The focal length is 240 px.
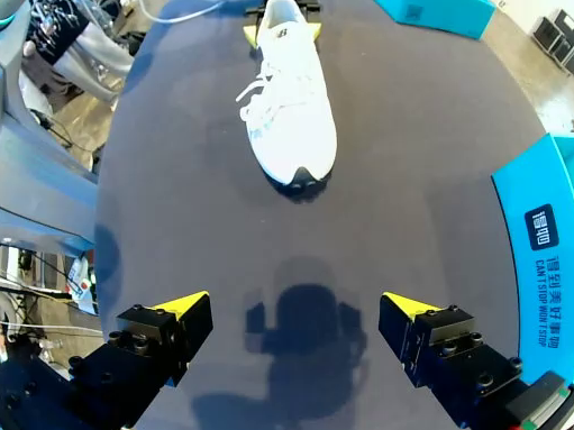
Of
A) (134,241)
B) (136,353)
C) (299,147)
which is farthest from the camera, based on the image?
(134,241)

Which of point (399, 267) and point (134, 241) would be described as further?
point (134, 241)

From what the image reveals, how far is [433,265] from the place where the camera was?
0.807 feet

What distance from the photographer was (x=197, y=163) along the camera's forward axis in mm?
305

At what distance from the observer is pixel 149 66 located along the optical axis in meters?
0.385

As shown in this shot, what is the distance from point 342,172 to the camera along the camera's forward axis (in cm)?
28.5

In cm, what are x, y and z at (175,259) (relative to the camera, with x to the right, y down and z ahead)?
(-14.1, 5.7, 27.3)

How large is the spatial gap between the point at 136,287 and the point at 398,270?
34.0 centimetres

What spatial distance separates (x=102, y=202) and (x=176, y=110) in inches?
7.82

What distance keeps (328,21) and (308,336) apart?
1.869ft

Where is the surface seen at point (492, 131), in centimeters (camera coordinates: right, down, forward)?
(36.8, -14.9, 28.4)

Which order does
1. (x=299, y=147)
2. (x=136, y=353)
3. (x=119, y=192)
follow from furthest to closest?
(x=119, y=192), (x=299, y=147), (x=136, y=353)

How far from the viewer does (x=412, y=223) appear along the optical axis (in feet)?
0.858

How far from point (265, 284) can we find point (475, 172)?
0.341 m

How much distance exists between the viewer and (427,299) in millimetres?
236

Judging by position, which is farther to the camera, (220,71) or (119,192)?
(220,71)

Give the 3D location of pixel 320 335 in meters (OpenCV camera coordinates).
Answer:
(0.037, 0.135, 0.239)

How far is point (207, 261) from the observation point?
0.270m

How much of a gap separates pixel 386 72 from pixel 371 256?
1.018ft

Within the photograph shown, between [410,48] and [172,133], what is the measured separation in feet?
1.567

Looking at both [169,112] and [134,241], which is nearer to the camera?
[134,241]

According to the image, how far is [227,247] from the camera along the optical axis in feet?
0.894

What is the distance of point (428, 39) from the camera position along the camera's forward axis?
0.351 metres
